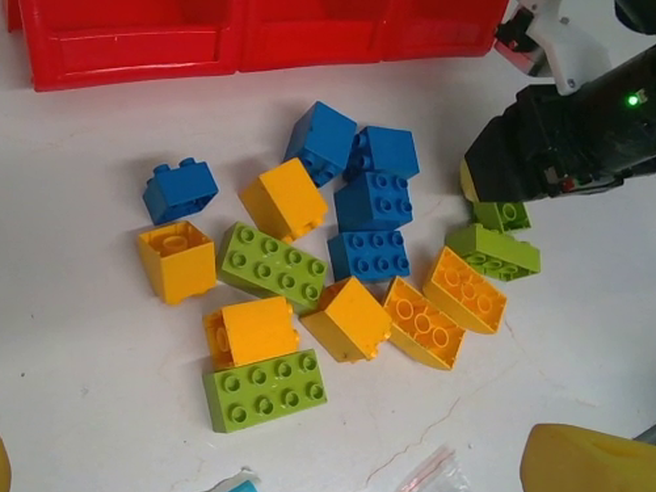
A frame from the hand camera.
> How much do the fingers need to go left or right to get in line with the green lego seen at (x=252, y=394)?
Just about 4 mm to the left.
> Sideways, where's the yellow lego seen at (x=285, y=204) compared to the fingertips?
Something like 14 mm to the right.
> Along the tool's pointing axis, how far past the tip is the green lego seen at (x=252, y=394)?
Close to 147 mm.
> My fingers vs the blue brick seen at (x=177, y=193): how far apart, left to right?
I'd say 44 mm to the left.
